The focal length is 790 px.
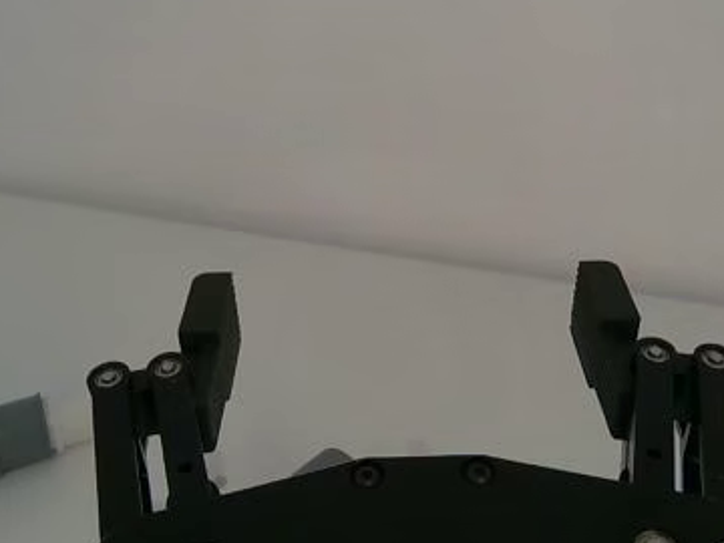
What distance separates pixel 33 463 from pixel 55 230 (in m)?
0.152

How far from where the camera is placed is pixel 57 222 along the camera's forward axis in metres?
0.420

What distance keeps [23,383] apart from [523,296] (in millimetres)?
230

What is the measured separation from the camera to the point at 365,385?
13.39 inches

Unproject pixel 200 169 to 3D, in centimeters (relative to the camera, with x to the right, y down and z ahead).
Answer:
(-9.0, -5.7, 43.8)

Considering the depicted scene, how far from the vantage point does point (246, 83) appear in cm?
40.2

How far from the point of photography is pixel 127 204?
1.515 feet

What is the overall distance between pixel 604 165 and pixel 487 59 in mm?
77

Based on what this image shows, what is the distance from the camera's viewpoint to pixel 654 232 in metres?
0.394

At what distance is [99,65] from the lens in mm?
416

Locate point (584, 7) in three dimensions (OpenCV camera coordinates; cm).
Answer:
(9.8, -11.7, 33.9)

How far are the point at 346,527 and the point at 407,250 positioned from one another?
0.325 m

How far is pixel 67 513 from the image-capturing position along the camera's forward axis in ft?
0.937

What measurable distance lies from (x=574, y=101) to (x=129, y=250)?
23.3 centimetres

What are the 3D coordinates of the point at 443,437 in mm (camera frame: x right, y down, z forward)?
(32, 65, 319)

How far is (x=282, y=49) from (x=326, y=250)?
4.16 inches

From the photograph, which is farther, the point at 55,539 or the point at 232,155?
the point at 232,155

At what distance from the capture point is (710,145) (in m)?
0.360

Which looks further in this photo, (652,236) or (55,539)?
(652,236)

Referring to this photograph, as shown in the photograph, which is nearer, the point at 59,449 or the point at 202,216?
the point at 59,449

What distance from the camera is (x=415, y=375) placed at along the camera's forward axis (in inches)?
13.62
